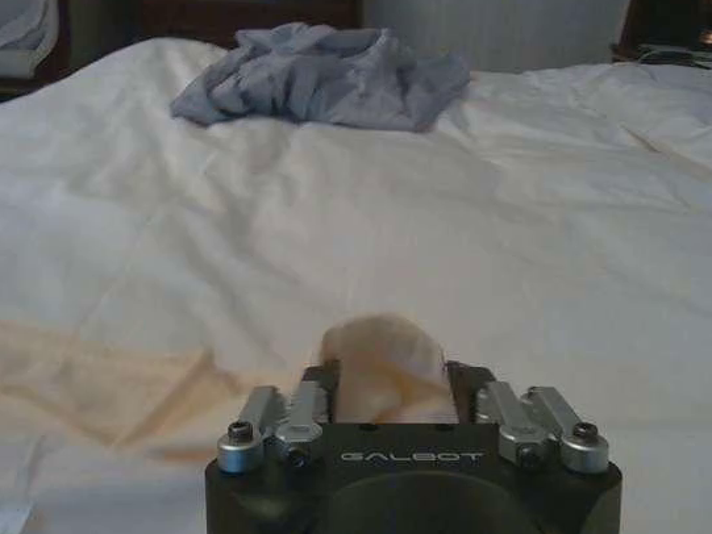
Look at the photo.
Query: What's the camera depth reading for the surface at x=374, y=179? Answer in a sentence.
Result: The image puts the surface at x=374, y=179 at a depth of 60.2 cm.
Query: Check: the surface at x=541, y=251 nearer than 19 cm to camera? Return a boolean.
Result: false
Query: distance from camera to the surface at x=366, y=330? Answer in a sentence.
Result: The estimated depth of the surface at x=366, y=330 from the camera is 23.4 cm.
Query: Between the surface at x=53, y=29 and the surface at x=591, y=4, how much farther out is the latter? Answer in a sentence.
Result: Measured from the camera, the surface at x=591, y=4 sits behind the surface at x=53, y=29 by 54.2 cm.
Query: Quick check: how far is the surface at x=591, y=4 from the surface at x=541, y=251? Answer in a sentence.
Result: Going straight from the surface at x=591, y=4 to the surface at x=541, y=251 covers 319.9 cm.
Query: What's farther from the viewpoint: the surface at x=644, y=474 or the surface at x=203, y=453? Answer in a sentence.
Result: Of the surface at x=644, y=474 and the surface at x=203, y=453, the one farther from the camera is the surface at x=644, y=474.
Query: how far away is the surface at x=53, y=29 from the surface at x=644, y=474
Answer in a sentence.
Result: The estimated distance from the surface at x=53, y=29 to the surface at x=644, y=474 is 295.9 cm.
